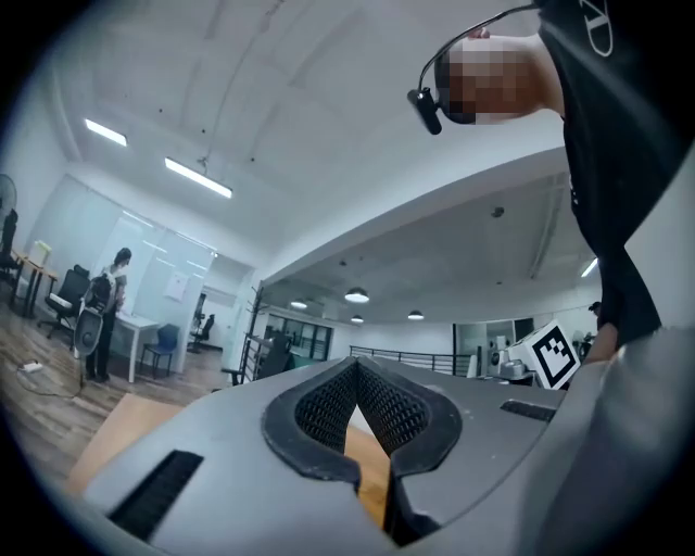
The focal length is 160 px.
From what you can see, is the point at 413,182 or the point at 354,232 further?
the point at 354,232

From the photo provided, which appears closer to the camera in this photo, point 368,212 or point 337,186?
point 368,212

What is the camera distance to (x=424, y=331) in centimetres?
687.4

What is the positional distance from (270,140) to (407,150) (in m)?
2.249

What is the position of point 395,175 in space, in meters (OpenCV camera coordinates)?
(0.404, -0.979, 1.391)

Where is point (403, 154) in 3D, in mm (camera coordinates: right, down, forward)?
(523, -1291, 1443)

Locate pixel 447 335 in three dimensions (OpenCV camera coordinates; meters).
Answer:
(4.033, 2.427, 6.257)

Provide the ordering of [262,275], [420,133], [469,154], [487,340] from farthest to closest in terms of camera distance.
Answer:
1. [487,340]
2. [262,275]
3. [420,133]
4. [469,154]

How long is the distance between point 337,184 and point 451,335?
701.5cm

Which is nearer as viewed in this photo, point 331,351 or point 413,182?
point 413,182

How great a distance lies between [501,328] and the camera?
5.559 m

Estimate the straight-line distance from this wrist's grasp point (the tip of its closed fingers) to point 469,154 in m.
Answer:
1.471

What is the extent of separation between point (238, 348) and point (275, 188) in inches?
131.53

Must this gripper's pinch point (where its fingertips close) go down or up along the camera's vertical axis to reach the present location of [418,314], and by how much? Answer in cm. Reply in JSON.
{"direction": "down", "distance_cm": 140.5}

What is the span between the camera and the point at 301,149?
88.97 inches

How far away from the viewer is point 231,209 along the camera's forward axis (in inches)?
122.92

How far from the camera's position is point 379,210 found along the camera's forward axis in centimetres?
133.4

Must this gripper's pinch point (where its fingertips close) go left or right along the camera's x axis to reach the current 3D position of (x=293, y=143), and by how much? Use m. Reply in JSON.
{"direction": "left", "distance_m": 0.982}

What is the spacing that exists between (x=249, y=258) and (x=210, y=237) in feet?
3.158

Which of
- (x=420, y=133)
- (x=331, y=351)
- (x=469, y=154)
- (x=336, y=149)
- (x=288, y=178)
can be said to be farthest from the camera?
(x=331, y=351)

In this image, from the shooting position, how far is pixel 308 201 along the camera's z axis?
305.4 centimetres

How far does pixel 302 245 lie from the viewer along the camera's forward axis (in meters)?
2.344

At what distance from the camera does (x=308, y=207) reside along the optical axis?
291.2 cm

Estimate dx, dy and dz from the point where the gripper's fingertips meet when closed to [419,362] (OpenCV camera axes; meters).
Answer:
(2.859, 3.578, 6.270)

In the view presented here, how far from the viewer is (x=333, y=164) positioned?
250.3cm

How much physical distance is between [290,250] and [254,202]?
1825mm

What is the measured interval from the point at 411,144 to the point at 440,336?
7086mm
